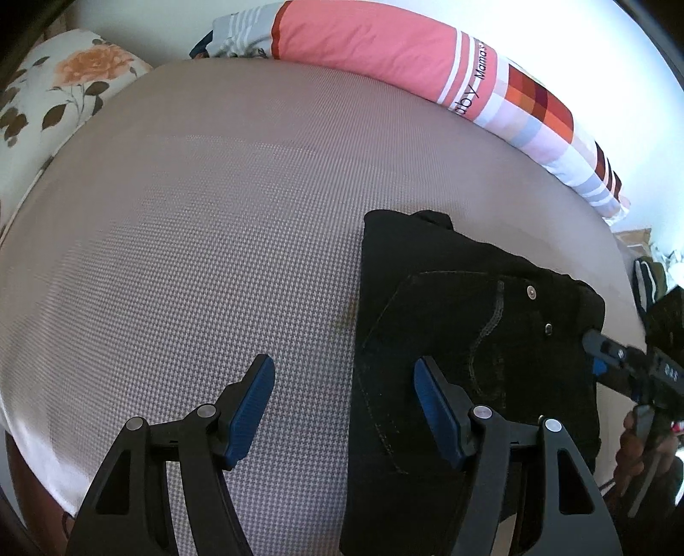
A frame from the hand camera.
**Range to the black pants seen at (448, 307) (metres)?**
0.149 metres

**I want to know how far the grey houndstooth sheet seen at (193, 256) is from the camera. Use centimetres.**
15.8 centimetres

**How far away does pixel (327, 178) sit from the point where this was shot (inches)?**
8.4 inches

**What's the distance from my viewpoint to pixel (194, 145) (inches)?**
7.8 inches

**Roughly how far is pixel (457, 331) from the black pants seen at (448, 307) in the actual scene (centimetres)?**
1.5 centimetres

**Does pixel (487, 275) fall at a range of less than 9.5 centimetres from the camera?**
no

